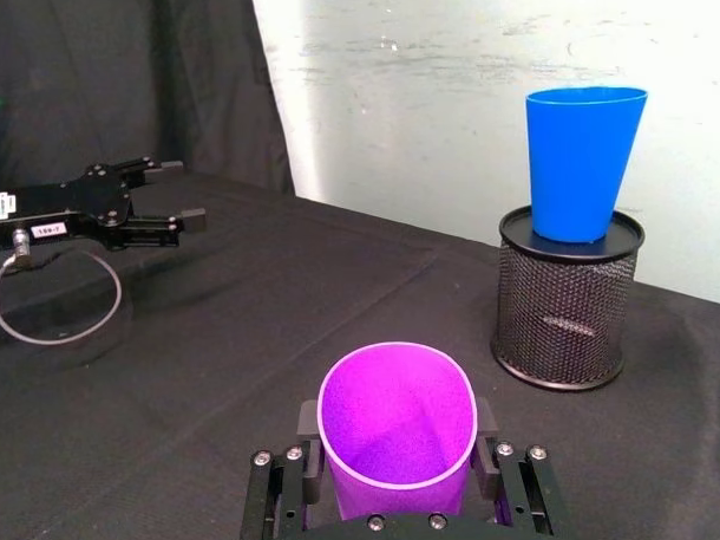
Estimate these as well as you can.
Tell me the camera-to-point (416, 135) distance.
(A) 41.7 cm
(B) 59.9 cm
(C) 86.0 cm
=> C
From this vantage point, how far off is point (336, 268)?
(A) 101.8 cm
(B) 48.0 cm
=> B
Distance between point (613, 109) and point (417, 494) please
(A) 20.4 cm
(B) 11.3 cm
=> A
